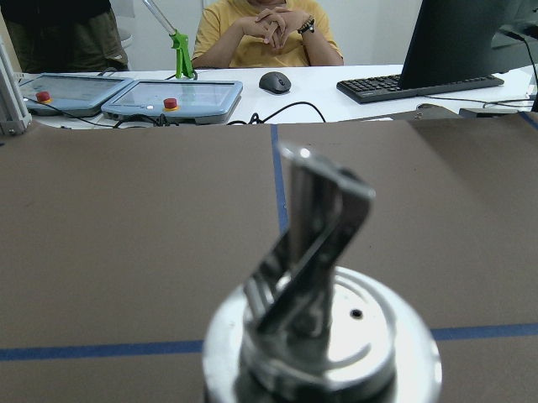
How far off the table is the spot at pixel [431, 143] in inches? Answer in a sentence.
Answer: Measured up from the table, the spot at pixel [431, 143] is at 0 inches.
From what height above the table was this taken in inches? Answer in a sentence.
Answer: The lens's height over the table is 10 inches.
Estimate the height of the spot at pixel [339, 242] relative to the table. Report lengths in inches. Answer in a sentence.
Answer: Measured up from the table, the spot at pixel [339, 242] is at 5 inches.
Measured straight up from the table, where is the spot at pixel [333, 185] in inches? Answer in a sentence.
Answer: The spot at pixel [333, 185] is 6 inches above the table.
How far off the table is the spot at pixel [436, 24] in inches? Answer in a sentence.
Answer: Measured up from the table, the spot at pixel [436, 24] is at 5 inches.
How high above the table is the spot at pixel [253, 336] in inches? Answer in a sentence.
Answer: Relative to the table, the height of the spot at pixel [253, 336] is 3 inches.
